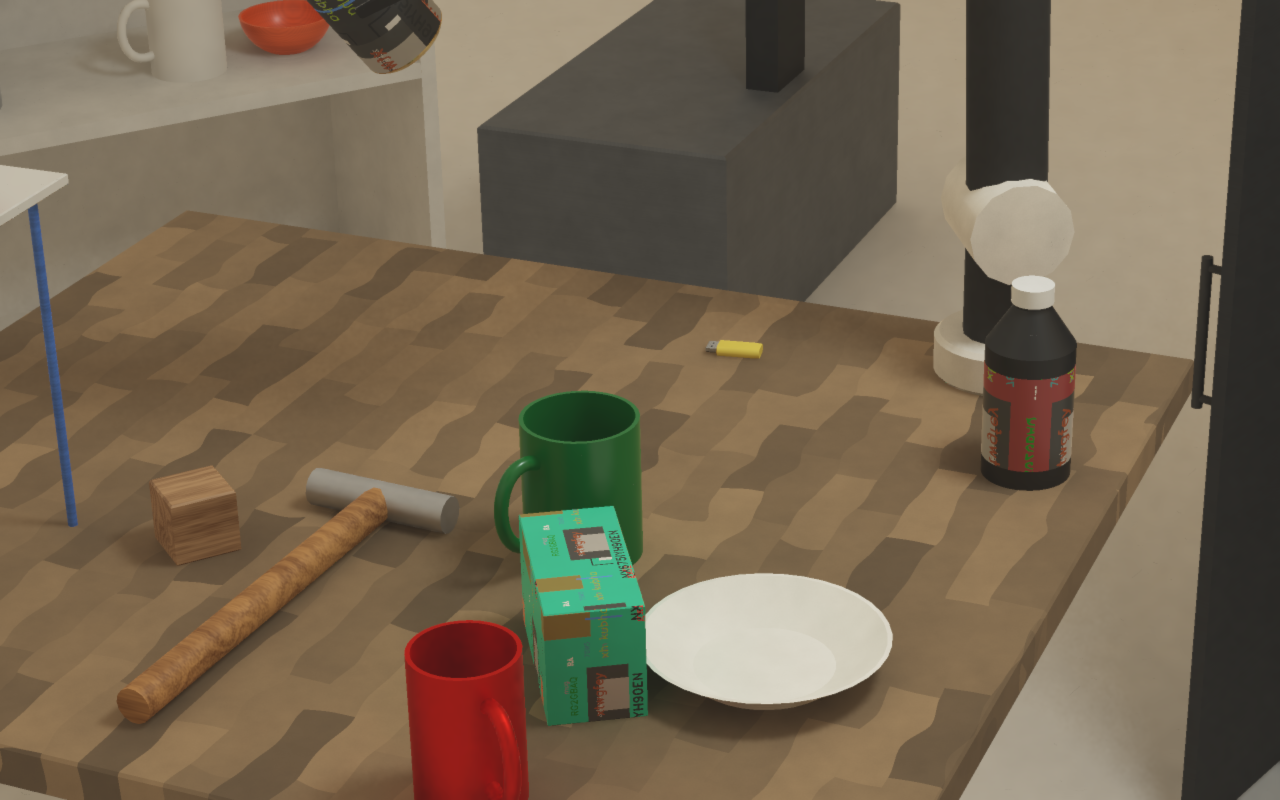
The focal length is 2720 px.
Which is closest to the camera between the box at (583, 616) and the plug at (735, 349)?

The nearer one is the box.

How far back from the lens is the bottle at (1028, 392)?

It's 1.90 m away.

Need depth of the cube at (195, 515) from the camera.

About 1.86 m.

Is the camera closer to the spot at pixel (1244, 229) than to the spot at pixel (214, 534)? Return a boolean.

False

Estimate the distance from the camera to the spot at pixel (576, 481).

Around 1.80 m.

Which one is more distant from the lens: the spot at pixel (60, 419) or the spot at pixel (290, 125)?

That's the spot at pixel (290, 125).

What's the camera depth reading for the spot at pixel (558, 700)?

The depth is 1.66 m.

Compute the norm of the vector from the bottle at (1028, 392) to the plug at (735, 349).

Best guess: 0.32 m.

